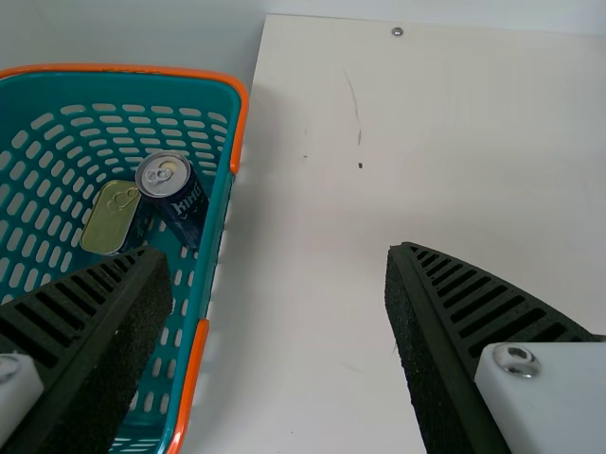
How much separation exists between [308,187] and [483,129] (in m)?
0.206

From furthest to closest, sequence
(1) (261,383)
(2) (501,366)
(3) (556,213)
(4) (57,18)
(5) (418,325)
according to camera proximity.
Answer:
(4) (57,18), (3) (556,213), (1) (261,383), (5) (418,325), (2) (501,366)

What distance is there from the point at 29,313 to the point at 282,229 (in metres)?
0.276

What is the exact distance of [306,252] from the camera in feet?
1.134

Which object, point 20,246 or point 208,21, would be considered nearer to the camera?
point 20,246

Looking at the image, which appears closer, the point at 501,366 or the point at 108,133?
the point at 501,366

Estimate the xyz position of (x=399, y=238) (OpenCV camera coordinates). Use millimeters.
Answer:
(91, 17, 350)

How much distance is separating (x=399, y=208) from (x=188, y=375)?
0.781 feet

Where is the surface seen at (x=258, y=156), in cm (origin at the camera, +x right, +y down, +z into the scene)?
(-4.6, -6.8, 39.0)

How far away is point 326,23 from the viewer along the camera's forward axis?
471mm

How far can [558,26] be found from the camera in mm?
458

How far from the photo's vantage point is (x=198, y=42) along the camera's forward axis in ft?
1.714

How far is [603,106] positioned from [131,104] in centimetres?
53.8

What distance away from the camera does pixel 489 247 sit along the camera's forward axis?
0.347m

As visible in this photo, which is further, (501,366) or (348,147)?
(348,147)

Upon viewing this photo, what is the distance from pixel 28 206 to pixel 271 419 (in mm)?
347

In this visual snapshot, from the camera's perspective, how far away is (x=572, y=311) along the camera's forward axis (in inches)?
12.67

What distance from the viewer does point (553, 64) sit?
1.448ft

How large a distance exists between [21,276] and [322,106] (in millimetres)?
376

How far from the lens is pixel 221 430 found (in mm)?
285

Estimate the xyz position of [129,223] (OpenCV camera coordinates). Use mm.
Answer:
(-210, 3, 445)

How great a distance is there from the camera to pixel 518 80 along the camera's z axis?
1.415ft

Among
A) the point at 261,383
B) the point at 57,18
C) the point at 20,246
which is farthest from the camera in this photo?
the point at 57,18
